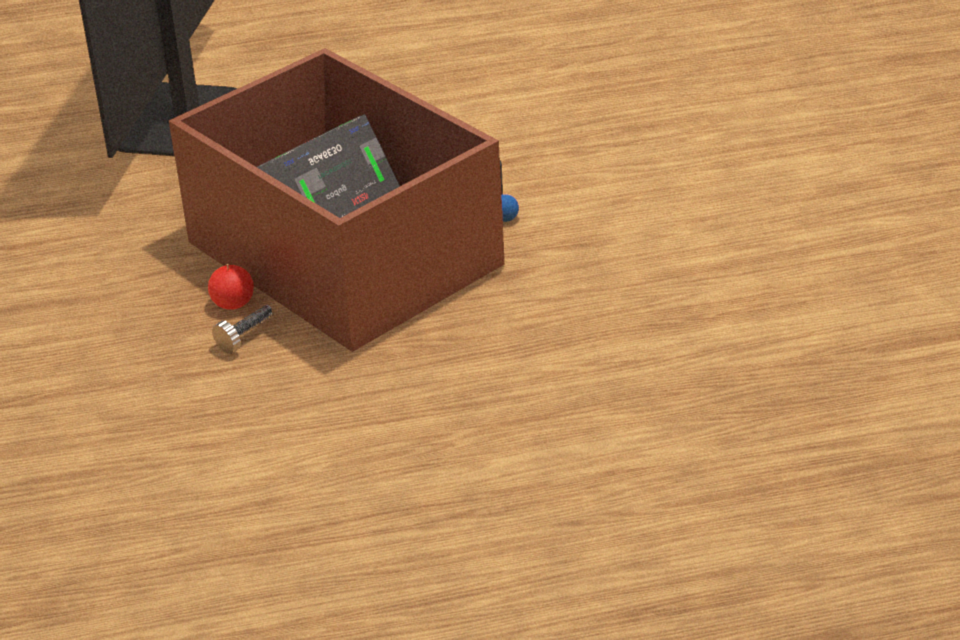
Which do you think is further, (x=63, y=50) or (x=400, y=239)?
(x=63, y=50)

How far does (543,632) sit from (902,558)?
461 mm

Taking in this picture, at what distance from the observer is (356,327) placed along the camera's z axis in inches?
112.02

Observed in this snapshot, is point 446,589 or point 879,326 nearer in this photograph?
point 446,589

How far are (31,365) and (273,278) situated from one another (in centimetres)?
37.1

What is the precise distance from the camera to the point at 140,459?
269.4 cm

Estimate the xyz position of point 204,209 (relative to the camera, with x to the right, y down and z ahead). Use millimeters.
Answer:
(-416, -167, 3013)

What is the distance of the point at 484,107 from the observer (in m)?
3.388

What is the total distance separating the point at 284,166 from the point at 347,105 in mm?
215

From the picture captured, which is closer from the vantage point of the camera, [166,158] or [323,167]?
[323,167]

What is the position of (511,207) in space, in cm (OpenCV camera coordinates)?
(4.9, -17.4, 308.2)

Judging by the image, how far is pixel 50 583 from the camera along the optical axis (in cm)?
251.0

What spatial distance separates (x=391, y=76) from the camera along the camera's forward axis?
3486mm

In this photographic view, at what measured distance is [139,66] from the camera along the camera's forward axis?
318.7cm

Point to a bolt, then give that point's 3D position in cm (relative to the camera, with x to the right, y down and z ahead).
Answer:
[233, 332], at (-35.1, 1.8, 284.5)

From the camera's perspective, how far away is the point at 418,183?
2805 millimetres

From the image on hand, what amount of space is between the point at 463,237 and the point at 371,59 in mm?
722

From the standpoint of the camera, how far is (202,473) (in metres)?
2.665
